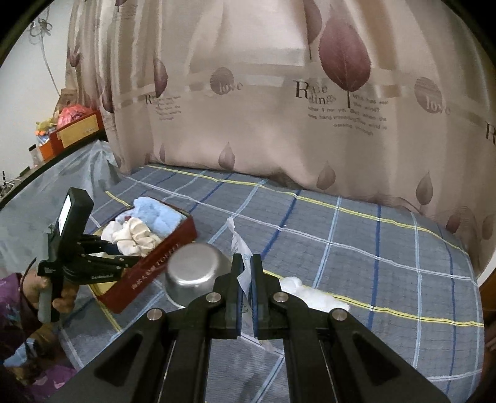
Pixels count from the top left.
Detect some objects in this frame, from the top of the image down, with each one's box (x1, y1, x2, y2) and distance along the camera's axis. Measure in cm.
blue towel: [115, 197, 185, 238], 33.4 cm
red cardboard box: [90, 203, 197, 313], 21.8 cm
metal bowl: [165, 243, 231, 306], 25.5 cm
white cloth: [280, 277, 350, 312], 20.1 cm

